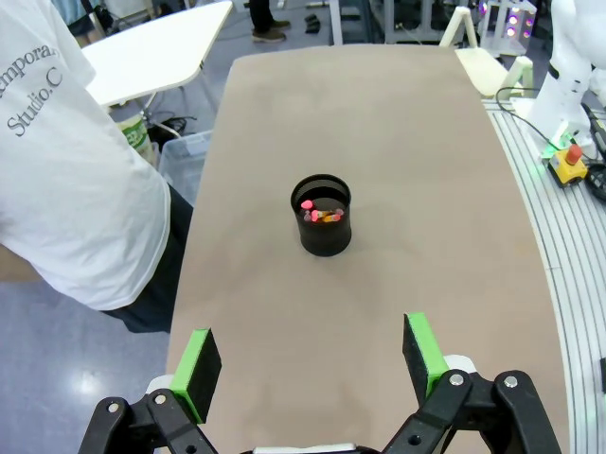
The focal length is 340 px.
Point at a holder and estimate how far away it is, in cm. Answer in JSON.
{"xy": [322, 230], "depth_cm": 46.4}
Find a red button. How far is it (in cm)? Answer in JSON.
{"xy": [568, 156], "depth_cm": 63.0}
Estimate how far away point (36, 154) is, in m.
0.39
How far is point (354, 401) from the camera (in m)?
0.42
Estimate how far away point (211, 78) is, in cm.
246.3
